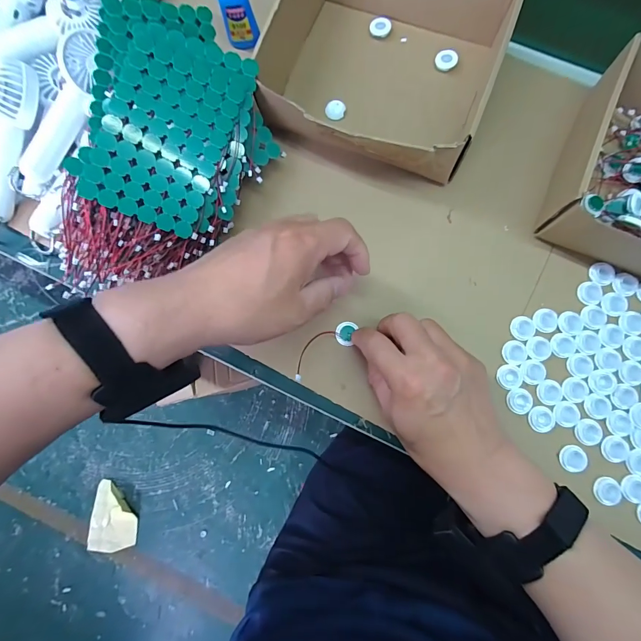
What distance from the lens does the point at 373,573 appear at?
1.280 ft

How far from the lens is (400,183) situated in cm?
36.9

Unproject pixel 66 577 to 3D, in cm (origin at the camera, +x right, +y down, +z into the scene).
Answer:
(-70.1, 71.1, 100.7)

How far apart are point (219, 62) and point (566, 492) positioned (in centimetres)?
44.4

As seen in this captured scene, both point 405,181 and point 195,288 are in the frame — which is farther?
point 405,181

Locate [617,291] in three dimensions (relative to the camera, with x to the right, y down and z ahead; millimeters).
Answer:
(284, -27, 327)

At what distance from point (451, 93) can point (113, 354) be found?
392 mm

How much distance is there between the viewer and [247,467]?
3.381 feet

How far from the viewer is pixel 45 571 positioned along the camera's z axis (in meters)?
1.002

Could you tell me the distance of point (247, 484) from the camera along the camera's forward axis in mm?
1020

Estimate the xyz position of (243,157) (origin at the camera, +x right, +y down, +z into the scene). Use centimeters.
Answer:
(-7.1, -14.9, 32.8)

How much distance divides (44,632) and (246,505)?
63.0 cm

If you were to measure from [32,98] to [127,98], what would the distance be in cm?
12.7

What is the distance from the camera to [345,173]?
377mm

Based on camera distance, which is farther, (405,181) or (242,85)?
(405,181)

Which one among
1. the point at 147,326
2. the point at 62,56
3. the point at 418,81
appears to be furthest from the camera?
the point at 418,81

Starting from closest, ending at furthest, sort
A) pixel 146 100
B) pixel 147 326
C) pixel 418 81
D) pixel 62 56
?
1. pixel 147 326
2. pixel 146 100
3. pixel 62 56
4. pixel 418 81

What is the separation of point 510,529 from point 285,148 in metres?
0.394

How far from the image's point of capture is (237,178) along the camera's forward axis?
1.078 ft

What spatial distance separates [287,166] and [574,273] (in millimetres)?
309

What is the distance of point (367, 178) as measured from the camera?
14.77 inches

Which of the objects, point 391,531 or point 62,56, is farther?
point 391,531

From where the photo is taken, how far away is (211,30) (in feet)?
1.108
